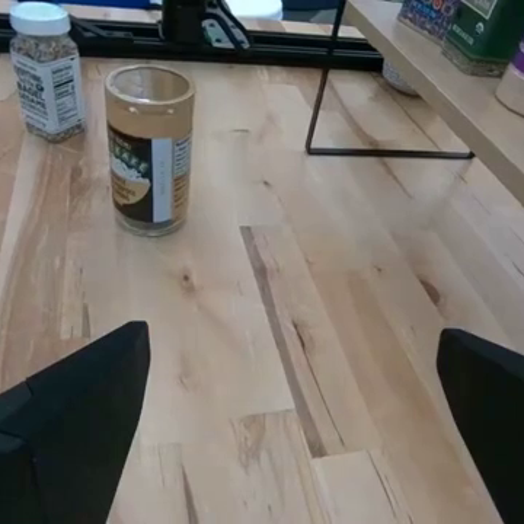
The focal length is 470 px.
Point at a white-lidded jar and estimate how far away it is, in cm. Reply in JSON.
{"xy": [44, 70], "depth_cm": 39.4}
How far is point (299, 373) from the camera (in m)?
0.30
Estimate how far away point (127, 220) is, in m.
0.36
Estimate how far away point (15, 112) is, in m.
0.47
